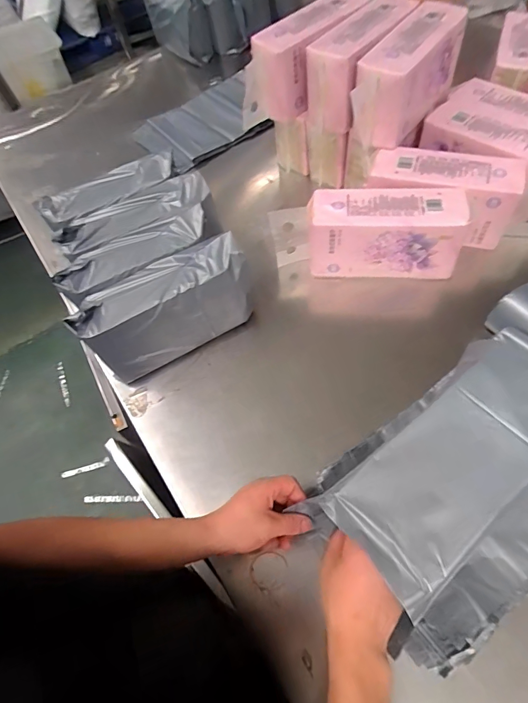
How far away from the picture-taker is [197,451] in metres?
0.595

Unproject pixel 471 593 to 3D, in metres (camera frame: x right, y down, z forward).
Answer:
(0.227, 0.265, 0.437)

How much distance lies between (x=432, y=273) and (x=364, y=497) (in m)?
0.445

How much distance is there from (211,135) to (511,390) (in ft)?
3.345

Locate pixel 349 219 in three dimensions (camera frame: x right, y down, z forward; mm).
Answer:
(137, -211, 637)

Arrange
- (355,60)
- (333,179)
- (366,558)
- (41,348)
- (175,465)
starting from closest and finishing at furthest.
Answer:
(366,558) → (175,465) → (355,60) → (333,179) → (41,348)

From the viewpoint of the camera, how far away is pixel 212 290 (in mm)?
605

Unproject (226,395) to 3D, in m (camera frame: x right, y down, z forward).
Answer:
(-0.058, 0.069, 0.624)

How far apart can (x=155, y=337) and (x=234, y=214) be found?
516mm

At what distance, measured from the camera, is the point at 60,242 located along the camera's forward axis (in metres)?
0.669

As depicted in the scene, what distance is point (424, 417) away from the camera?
47.0cm

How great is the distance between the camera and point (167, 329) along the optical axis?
618 millimetres

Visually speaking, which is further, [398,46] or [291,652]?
[398,46]

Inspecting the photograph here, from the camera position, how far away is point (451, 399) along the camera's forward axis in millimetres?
467

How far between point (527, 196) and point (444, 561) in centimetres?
61.6

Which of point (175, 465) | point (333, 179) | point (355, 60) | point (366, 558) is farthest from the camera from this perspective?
point (333, 179)

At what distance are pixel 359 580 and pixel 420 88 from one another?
2.545ft

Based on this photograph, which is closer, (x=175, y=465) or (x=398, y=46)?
(x=175, y=465)

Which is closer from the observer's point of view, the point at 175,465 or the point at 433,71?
the point at 175,465

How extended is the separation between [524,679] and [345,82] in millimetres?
880

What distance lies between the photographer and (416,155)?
70.9cm

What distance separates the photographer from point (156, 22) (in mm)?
1240

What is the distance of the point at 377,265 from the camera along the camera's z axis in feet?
2.314
